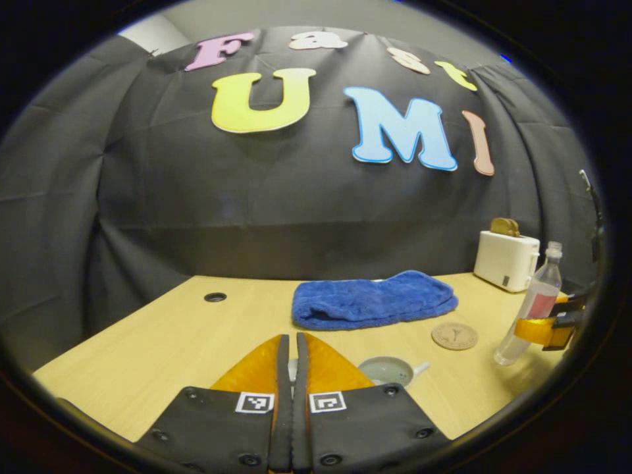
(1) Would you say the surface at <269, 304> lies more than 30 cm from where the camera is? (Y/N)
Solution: Y
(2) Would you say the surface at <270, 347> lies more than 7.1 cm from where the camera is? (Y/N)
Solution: Y
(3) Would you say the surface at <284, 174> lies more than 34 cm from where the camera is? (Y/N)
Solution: Y
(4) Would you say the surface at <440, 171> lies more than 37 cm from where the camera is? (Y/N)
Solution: Y
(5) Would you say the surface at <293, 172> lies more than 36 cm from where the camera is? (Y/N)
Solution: Y
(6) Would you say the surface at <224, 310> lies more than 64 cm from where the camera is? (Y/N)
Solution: N
